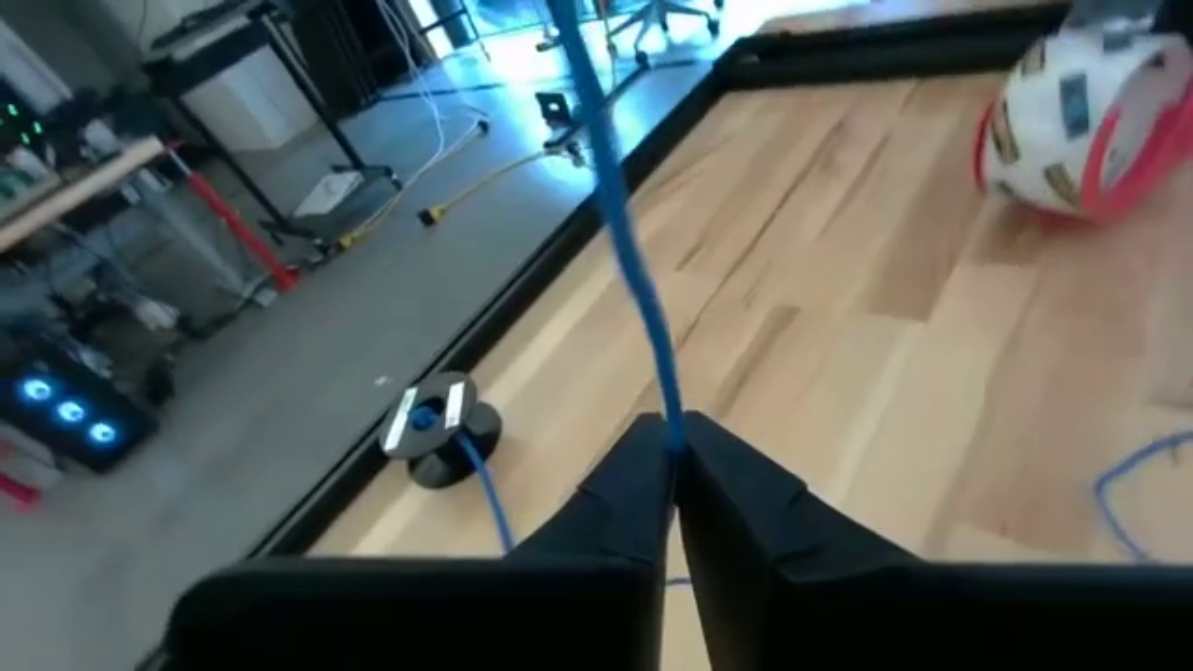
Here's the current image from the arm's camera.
the black spool est. width: 5 centimetres
